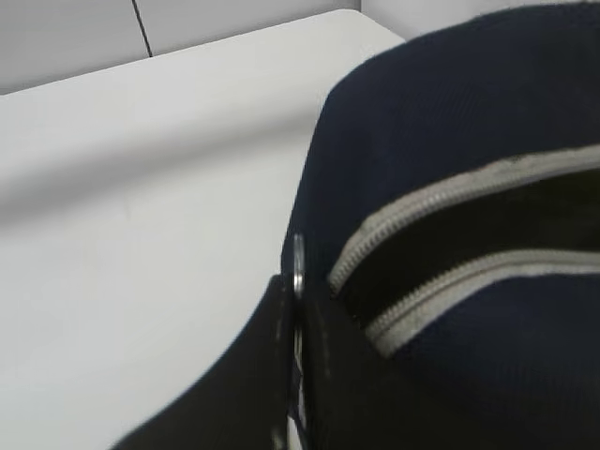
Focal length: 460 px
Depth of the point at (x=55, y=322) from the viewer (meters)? 0.363 meters.
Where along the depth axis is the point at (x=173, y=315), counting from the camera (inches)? 14.1 inches.
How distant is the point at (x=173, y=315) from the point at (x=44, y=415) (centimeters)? 10.3 centimeters.
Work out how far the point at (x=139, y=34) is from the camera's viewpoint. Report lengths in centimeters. 68.3 centimeters.
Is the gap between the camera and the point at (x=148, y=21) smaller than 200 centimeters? Yes.
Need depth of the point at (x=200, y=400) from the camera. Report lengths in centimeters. 6.7 centimeters.
